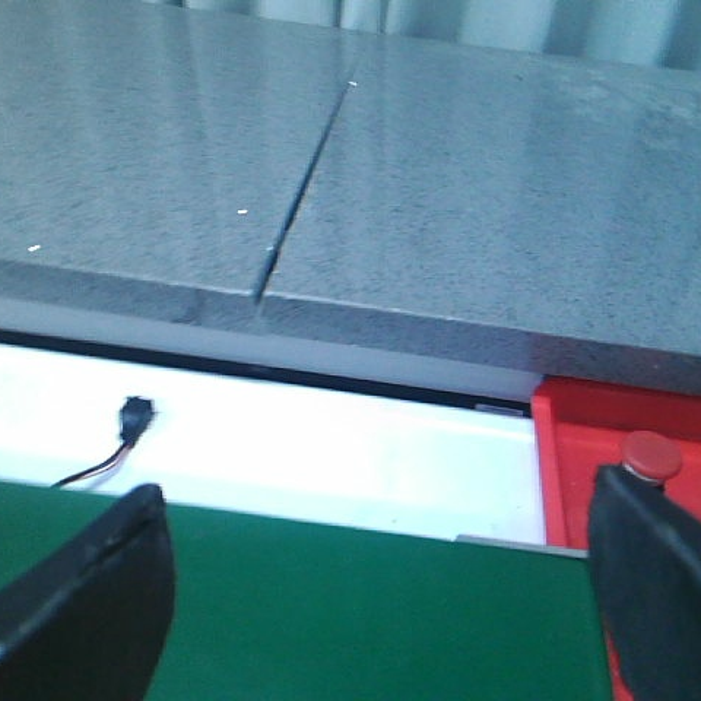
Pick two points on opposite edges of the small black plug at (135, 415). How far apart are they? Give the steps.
Real size ≈ 3.4 cm
Endpoints: (123, 441), (144, 399)
Size in pixels = √((144 - 123)² + (441 - 399)²) = 47 px
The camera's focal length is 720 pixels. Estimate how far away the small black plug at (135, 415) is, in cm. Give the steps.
Distance from the camera = focal length · real size / size in pixels = 720 · 3.4 / 47 = 52.1 cm
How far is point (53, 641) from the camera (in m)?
0.075
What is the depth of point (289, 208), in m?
0.614
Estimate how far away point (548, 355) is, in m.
0.521
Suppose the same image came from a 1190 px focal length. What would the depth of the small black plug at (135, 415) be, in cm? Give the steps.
Distance from the camera = focal length · real size / size in pixels = 1190 · 3.4 / 47 = 86.1 cm
